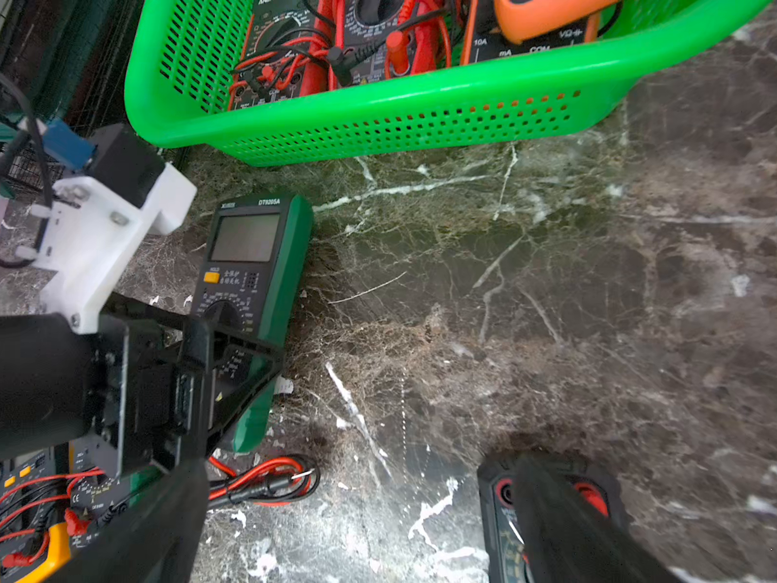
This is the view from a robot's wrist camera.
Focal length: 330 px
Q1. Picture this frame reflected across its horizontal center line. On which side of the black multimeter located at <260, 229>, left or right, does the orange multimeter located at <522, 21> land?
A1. Right.

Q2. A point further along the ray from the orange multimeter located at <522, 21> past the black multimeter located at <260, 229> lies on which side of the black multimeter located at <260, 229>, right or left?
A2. Left.

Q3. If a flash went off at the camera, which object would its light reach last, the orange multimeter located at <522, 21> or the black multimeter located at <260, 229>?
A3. The black multimeter.

